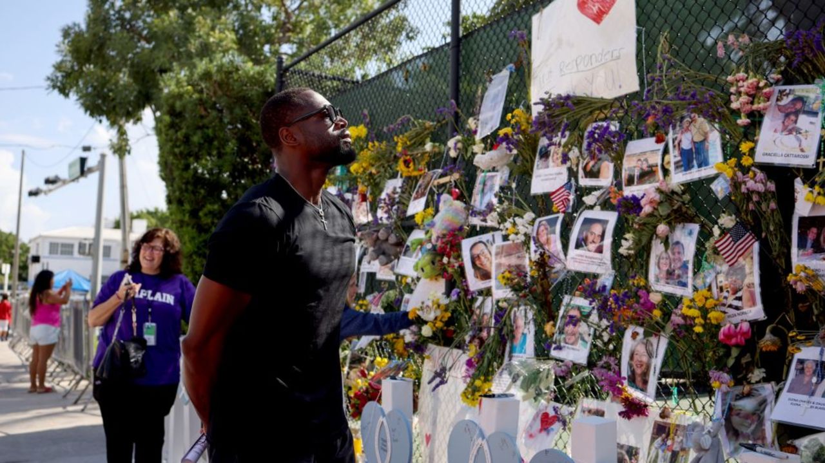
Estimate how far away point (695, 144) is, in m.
2.79
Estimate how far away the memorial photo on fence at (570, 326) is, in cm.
325.0
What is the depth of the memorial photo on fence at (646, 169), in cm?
298.6
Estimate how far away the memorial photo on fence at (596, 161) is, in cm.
322.7
